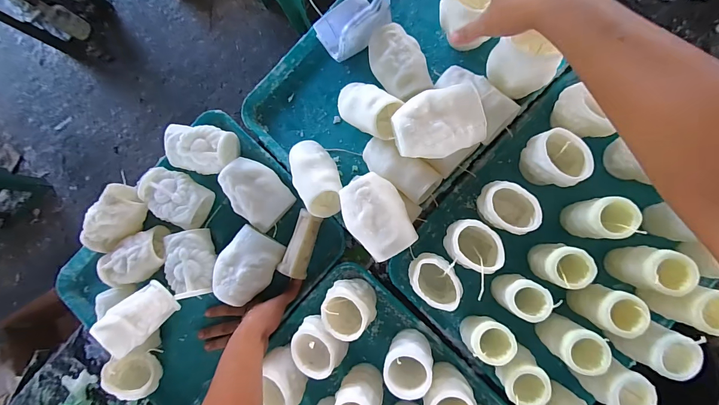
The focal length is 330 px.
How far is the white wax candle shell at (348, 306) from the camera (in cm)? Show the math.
Edge pixels: (348, 279), (348, 342)
Actual span ≈ 9.4 cm
Span in pixels = 342 − 279 = 63 px
Distance from the camera = focal length × actual span / span in pixels = 330 × 9.4 / 63 = 49.2 cm
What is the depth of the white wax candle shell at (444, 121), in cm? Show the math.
Edge pixels: (394, 132), (484, 114)
Actual span ≈ 12.3 cm
Span in pixels = √((484 − 394)² + (132 − 114)²) = 92 px
Distance from the camera = focal length × actual span / span in pixels = 330 × 12.3 / 92 = 44.1 cm
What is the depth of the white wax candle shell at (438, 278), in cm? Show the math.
Edge pixels: (435, 254), (435, 308)
Actual span ≈ 7.9 cm
Span in pixels = 308 − 254 = 54 px
Distance from the camera = focal length × actual span / span in pixels = 330 × 7.9 / 54 = 48.3 cm
